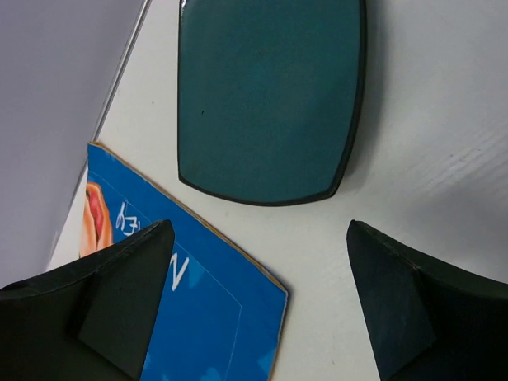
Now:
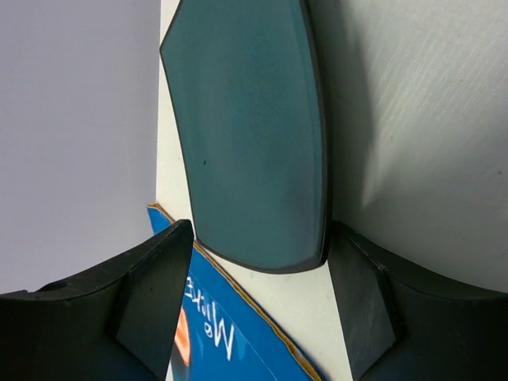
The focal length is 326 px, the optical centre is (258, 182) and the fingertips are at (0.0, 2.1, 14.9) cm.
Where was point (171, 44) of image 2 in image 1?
[195, 7]
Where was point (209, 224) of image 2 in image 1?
[198, 166]
